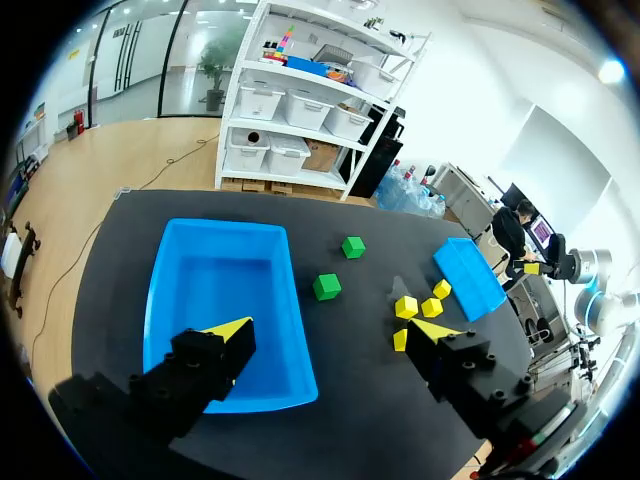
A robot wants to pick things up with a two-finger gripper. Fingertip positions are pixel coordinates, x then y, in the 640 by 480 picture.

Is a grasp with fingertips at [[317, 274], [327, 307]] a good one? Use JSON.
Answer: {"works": true}

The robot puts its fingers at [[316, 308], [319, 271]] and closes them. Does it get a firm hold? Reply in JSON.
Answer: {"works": true}

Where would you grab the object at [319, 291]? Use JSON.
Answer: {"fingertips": [[307, 277], [342, 301]]}

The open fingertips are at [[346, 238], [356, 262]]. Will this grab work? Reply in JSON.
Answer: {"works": true}

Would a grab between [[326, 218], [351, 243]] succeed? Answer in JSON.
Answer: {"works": false, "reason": "finger_hits_object"}

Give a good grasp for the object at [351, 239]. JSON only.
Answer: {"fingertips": [[340, 236], [365, 263]]}

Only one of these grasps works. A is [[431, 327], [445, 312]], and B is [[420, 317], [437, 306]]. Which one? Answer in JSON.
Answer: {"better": "B", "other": "slips"}

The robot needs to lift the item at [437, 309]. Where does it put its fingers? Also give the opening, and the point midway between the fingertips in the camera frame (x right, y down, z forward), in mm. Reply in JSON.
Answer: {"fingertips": [[424, 294], [436, 326]], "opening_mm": 77, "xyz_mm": [210, 137, 390]}

